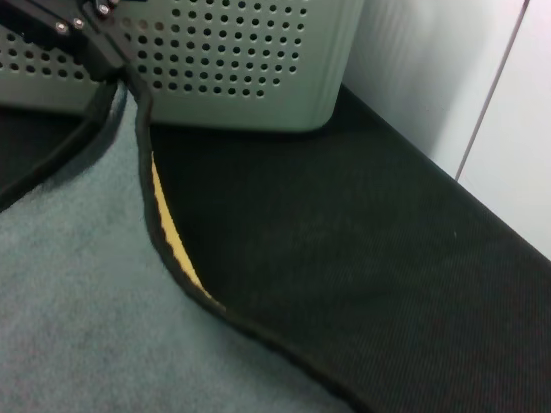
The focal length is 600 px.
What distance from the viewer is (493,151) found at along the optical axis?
52.7cm

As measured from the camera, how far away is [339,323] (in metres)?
0.317

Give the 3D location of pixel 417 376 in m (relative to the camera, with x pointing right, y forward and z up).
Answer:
(0.070, 0.296, -0.084)

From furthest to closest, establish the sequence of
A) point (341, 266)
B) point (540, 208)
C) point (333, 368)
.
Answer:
point (540, 208), point (341, 266), point (333, 368)

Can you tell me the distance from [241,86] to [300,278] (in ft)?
0.549

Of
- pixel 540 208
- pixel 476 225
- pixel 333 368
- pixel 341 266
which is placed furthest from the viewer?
pixel 540 208

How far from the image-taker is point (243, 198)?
39.9 centimetres

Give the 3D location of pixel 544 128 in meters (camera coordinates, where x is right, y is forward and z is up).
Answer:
(0.214, 0.479, 0.062)

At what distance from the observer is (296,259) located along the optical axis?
1.167 feet

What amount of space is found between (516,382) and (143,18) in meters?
0.309

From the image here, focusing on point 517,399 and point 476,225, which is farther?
point 476,225

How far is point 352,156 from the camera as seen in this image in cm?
46.7

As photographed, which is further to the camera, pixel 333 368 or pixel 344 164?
pixel 344 164

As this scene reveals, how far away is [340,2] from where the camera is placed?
418 millimetres

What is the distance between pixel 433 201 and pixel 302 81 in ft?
0.430

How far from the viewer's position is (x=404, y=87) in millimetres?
590

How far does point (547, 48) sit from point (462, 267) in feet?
0.659

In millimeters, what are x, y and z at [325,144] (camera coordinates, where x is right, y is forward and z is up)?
(39, 477, 49)

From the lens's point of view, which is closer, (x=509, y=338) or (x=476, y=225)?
(x=509, y=338)

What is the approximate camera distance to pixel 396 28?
1.886 feet

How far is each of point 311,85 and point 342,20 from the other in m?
0.053

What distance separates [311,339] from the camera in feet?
1.001

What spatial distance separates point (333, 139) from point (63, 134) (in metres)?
0.201
